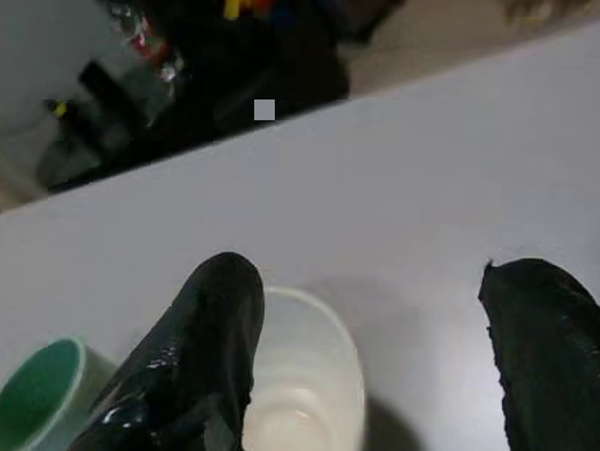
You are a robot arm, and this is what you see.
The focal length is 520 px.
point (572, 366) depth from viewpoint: 65 millimetres
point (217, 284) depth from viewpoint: 86 millimetres
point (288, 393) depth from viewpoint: 301 millimetres
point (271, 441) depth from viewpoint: 284 millimetres
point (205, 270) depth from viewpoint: 90 millimetres
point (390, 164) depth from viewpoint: 426 millimetres
